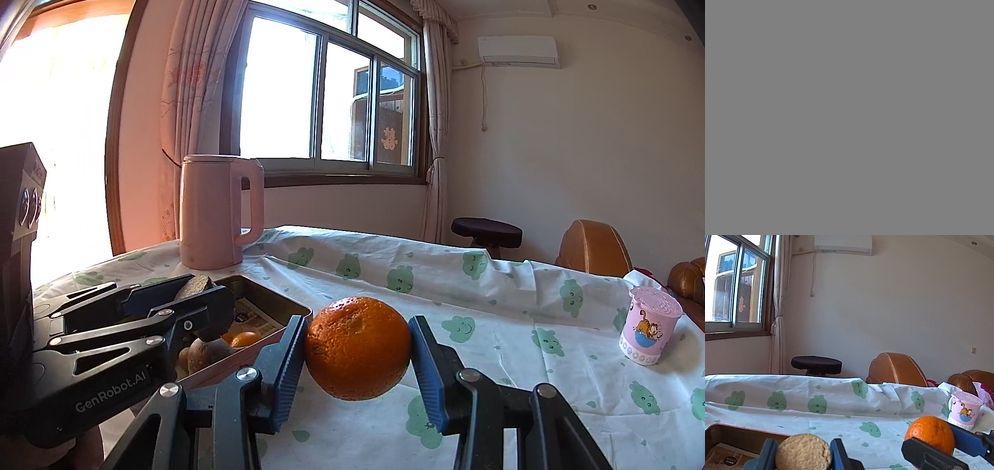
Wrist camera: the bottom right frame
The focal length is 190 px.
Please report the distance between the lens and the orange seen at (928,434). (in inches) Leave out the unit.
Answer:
5.0
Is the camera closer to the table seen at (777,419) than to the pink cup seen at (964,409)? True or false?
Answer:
true
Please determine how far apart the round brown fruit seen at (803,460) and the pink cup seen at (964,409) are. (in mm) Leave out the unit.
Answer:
493
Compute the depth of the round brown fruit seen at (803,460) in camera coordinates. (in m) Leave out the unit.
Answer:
0.091
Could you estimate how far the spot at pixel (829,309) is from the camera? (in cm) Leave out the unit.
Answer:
260.1
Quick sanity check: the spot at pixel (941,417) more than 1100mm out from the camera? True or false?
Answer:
false
